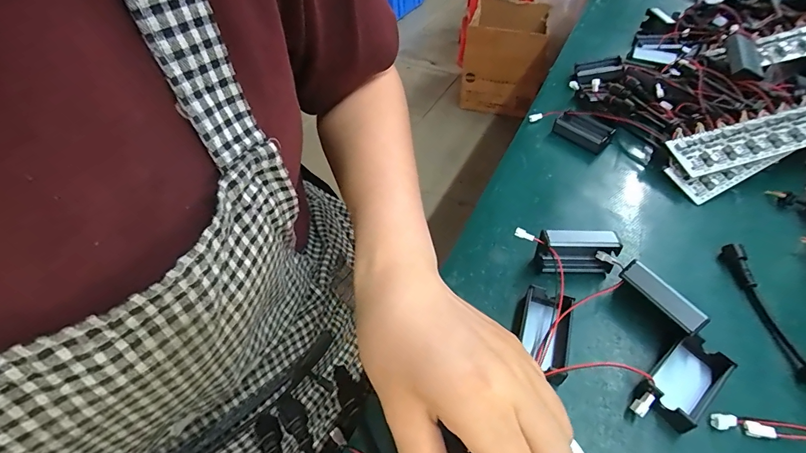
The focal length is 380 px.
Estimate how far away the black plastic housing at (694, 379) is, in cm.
22.2
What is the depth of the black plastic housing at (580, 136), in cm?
38.9
